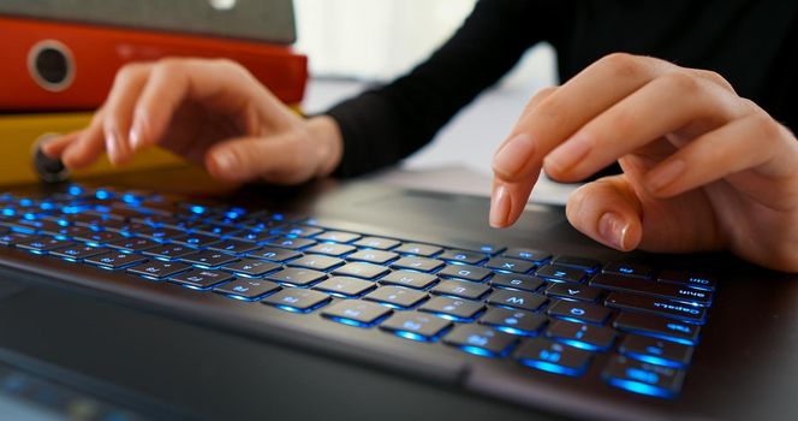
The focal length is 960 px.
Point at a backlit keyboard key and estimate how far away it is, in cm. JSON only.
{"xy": [654, 289], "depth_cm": 30.9}
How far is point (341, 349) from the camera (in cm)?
26.3
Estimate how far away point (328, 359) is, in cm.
26.2
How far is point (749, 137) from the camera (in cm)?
31.5
